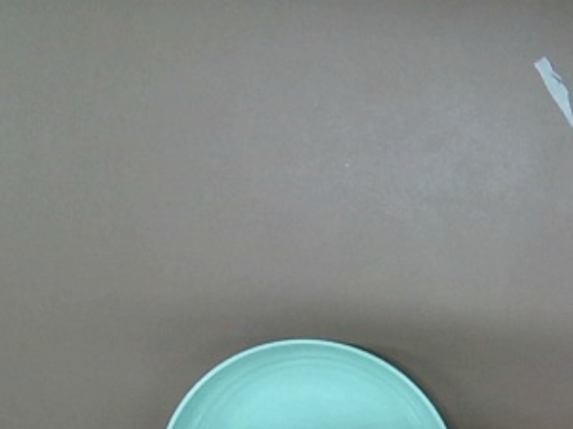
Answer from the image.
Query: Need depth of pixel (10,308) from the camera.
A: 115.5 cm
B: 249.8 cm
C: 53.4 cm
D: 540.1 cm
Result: C
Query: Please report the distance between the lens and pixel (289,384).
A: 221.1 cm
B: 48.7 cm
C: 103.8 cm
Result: B
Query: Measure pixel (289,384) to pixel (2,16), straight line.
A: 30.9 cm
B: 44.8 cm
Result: A
